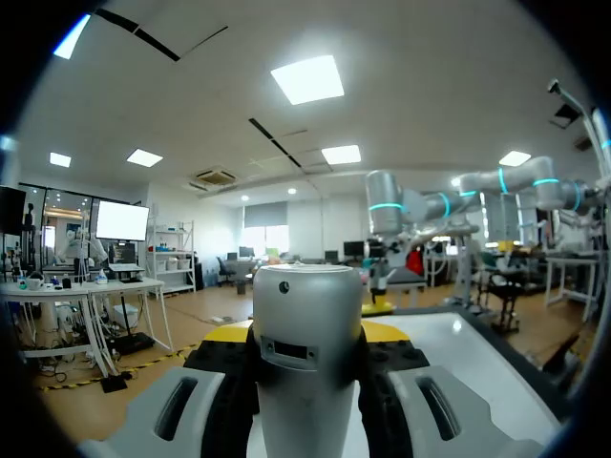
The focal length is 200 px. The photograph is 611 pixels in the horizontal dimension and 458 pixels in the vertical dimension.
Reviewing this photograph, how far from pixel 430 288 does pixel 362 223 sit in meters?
2.38

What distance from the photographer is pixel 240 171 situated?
3814 millimetres

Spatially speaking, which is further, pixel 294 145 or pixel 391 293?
pixel 391 293

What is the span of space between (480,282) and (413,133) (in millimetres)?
2305

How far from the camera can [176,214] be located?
4.26m

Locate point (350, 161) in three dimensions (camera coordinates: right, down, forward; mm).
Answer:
(750, -1382, 3528)

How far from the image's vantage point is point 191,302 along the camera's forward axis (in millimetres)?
3328

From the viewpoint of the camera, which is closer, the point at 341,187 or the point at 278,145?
the point at 278,145

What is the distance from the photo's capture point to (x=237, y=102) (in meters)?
1.79

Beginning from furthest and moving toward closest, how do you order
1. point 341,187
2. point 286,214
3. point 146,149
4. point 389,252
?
point 286,214 > point 341,187 > point 146,149 > point 389,252

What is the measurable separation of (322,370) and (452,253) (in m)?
5.21

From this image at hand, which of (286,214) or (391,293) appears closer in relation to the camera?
(391,293)

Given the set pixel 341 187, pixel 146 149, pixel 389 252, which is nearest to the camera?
pixel 389 252

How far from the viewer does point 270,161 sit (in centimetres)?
348.0

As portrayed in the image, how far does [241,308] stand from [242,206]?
3.56 metres

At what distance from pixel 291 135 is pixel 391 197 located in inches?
101.03

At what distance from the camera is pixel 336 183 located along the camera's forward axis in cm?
457.0

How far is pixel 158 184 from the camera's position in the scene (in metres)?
3.74

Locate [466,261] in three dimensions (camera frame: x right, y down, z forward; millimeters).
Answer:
(1742, 288, 1759)

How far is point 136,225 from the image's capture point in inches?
58.67

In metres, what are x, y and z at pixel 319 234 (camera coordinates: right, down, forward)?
(0.238, -0.051, 5.393)

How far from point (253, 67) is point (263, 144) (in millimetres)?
1541

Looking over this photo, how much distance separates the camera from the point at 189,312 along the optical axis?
274.9 centimetres
